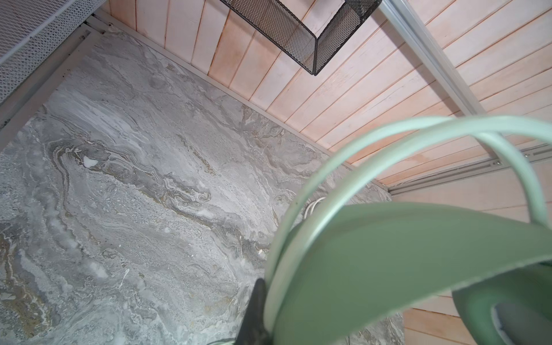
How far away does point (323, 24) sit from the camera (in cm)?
42.4

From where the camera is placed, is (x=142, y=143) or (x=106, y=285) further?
(x=142, y=143)

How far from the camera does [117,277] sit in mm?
334

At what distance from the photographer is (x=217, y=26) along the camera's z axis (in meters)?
0.457

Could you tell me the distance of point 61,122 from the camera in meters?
0.352

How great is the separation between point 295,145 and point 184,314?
0.511 m

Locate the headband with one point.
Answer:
(388,254)

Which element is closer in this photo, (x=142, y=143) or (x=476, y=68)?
(x=142, y=143)

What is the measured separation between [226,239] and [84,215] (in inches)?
10.17

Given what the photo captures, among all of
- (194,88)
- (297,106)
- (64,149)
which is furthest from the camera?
(297,106)

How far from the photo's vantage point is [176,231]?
399mm

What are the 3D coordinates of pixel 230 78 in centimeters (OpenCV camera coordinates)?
(-11.8, -27.3, 57.0)

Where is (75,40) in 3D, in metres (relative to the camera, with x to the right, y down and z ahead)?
(-0.417, -0.275, 0.413)

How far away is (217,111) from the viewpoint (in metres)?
0.528

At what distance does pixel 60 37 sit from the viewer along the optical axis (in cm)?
26.6

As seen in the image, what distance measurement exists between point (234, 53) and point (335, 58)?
0.260 meters

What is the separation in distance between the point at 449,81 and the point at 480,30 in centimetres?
8.9

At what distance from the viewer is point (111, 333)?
0.311 m
